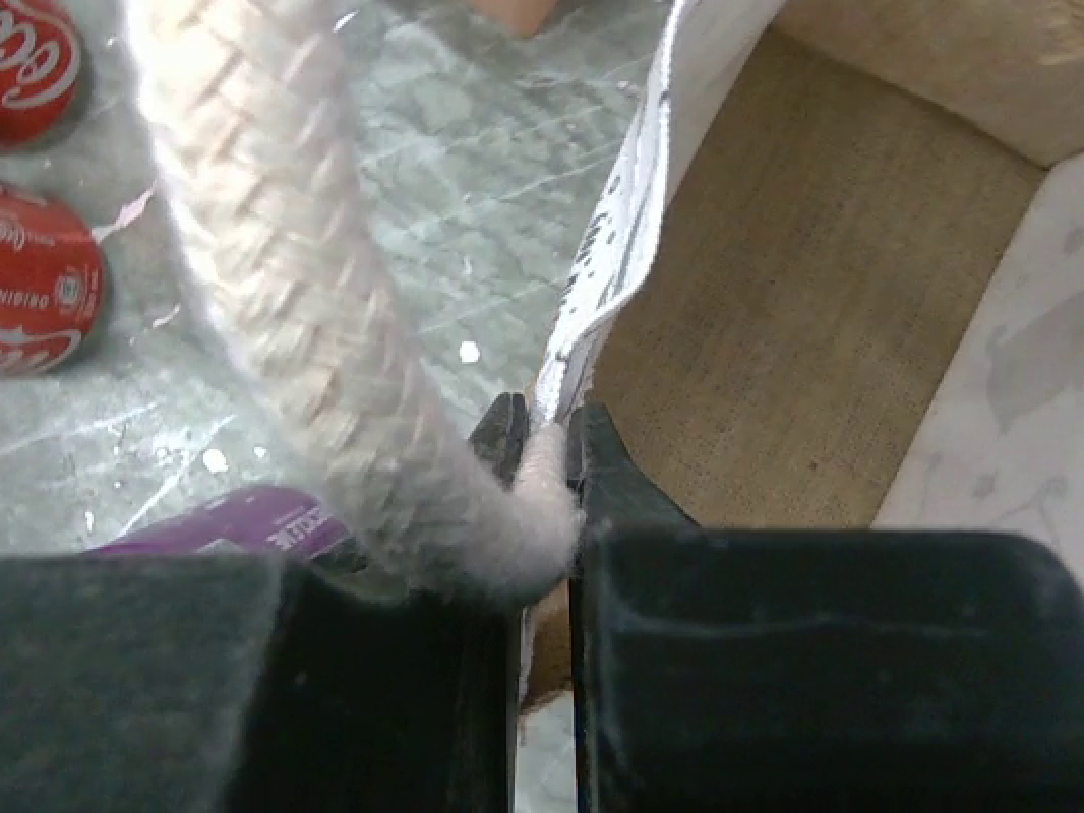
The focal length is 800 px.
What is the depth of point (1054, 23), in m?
0.22
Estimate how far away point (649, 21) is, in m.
0.29
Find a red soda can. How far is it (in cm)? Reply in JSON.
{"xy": [13, 273], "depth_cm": 22.2}
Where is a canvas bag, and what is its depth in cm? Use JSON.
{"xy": [812, 293], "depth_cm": 28.5}
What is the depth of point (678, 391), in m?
0.28
